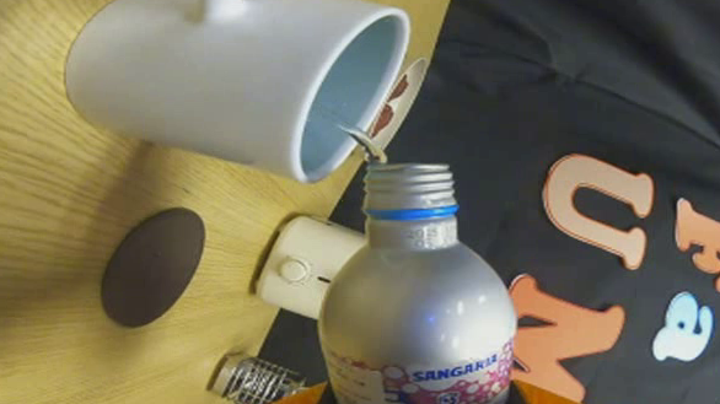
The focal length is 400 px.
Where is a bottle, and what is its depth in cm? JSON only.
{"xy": [419, 311], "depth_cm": 10.4}
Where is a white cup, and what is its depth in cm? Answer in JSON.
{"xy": [223, 68], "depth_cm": 8.4}
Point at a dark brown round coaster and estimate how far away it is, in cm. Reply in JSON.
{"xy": [157, 252], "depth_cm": 20.2}
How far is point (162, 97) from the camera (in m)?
0.088
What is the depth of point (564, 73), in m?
0.830
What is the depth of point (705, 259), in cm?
83.1
